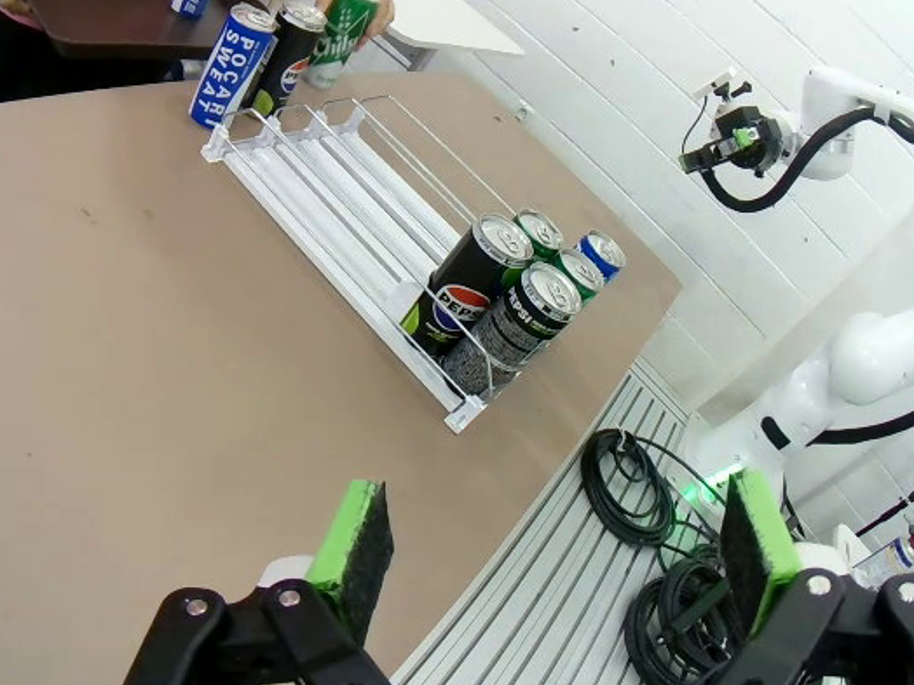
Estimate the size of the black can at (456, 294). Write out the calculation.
Actual span ≈ 13.4 cm
Opposite edges: (415, 340), (517, 227)
Apparent span = √((517 - 415)² + (340 - 227)²) = 152 px
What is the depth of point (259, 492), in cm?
40.0
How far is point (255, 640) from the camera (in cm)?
9.0
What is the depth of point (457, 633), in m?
0.56
